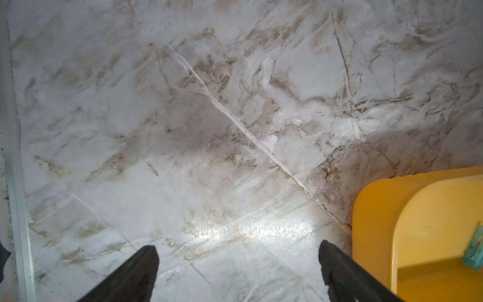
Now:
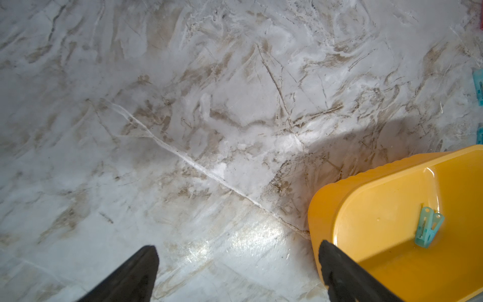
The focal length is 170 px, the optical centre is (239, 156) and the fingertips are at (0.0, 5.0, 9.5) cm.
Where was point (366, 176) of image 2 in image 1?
[429, 177]
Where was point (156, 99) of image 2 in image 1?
[218, 55]
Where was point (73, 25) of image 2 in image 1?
out of view
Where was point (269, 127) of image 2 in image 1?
[328, 106]
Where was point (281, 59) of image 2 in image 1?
[355, 32]
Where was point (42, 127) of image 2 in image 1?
[105, 66]
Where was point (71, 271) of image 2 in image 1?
[113, 215]
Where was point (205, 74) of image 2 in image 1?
[272, 36]
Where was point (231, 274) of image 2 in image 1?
[263, 252]
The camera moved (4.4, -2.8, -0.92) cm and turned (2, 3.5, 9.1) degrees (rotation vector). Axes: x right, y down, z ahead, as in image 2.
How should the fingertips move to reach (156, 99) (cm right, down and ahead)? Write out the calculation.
Match in image 1: (218, 55)
Lens distortion: small
With the camera's turn undone = (218, 55) rotated by (-2, -3.5, -9.1) degrees = (193, 67)
Shift in x = 193 - 156 = 37 px
Pixels from centre = 193 - 239 = -46 px
Depth = (focal length · move right - pixels from centre · move ahead) / shift = (170 · 4.4 - (-46) · (-0.92)) / 37 = (748 - 42.32) / 37 = 705.68 / 37 = 19.1 cm
Right of the camera ≈ -9.3 cm
Down from the camera ≈ -6.1 cm
From the fingertips = (right, down, depth) - fingertips = (-9.3, -6.1, 19.1) - (0.0, 5.0, 9.5) = (-9.3, -11.1, 9.6) cm
If I closed now, would that point be between the fingertips? no
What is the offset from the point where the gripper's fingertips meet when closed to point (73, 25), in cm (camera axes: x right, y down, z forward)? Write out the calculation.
Match in image 1: out of view, so can't triangulate
Depth ≈ 17.2 cm
Right of the camera ≈ -16.8 cm
Down from the camera ≈ -12.5 cm
From the fingertips = (right, down, depth) - fingertips = (-16.8, -12.5, 17.2) - (0.0, 5.0, 9.5) = (-16.8, -17.5, 7.7) cm
If I closed now, would that point be between the fingertips? no
